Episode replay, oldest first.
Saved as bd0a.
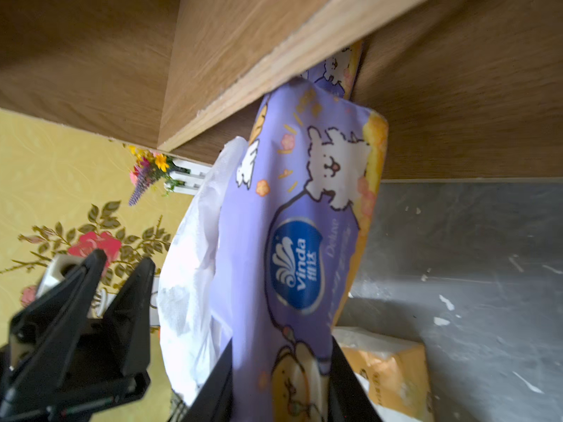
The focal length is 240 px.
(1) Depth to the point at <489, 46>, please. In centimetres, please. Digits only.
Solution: 15.7
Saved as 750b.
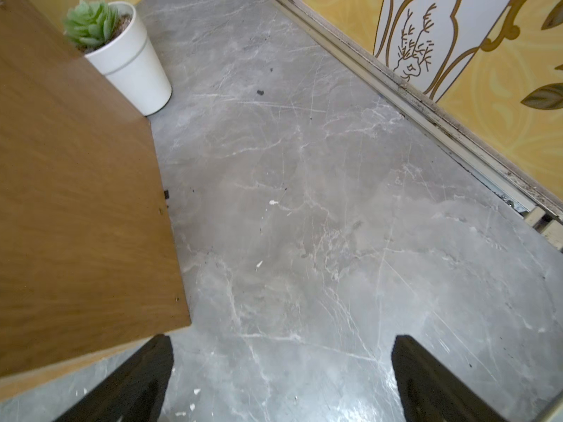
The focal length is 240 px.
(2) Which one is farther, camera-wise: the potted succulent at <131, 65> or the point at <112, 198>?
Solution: potted succulent at <131, 65>
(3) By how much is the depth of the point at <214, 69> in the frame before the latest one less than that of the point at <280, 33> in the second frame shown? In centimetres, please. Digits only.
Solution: 23.3
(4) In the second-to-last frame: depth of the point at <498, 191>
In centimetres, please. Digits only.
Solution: 15.8
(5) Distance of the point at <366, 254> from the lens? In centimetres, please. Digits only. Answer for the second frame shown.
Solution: 25.2
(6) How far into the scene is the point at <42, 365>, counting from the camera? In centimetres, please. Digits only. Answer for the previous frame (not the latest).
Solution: 13.6
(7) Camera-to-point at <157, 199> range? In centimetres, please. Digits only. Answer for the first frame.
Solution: 74.4
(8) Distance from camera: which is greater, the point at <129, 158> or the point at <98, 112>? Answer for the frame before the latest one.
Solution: point at <129, 158>
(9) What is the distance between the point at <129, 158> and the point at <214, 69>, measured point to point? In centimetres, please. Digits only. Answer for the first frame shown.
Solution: 74.9
